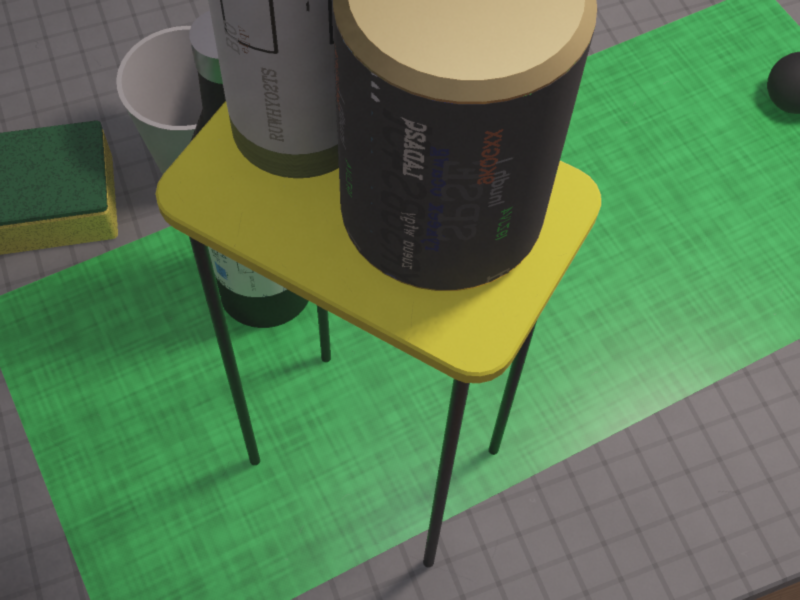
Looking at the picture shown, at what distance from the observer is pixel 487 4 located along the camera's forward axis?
0.971 feet

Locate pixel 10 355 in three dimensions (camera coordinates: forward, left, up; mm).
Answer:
(661, 238, -34)

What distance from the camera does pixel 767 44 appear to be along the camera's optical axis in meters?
0.798

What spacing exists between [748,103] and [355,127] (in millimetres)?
529

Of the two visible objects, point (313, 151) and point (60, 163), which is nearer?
point (313, 151)

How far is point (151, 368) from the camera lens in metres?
0.659

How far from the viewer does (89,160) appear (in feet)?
2.248

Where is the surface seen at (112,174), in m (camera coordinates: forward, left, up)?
(0.719, 0.191, 0.083)

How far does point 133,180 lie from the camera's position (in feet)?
2.380

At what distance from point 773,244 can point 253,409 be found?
0.356 m

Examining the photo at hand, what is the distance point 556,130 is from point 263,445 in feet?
1.213

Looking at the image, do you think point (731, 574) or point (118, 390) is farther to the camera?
point (118, 390)

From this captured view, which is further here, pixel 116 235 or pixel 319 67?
pixel 116 235

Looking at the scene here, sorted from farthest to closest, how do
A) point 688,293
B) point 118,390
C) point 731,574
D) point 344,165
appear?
1. point 688,293
2. point 118,390
3. point 731,574
4. point 344,165

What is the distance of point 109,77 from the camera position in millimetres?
767

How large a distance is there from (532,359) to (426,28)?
0.400 meters

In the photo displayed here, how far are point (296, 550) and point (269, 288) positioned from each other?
0.494 ft

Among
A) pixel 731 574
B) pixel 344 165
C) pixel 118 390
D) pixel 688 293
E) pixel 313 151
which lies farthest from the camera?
pixel 688 293

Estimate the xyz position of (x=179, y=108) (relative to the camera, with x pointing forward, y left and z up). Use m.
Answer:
(0.723, 0.147, 0.128)

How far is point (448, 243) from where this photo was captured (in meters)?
0.346

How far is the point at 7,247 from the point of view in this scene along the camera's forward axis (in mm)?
687

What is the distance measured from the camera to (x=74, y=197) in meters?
0.672

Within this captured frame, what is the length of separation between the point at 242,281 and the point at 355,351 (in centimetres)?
8.8
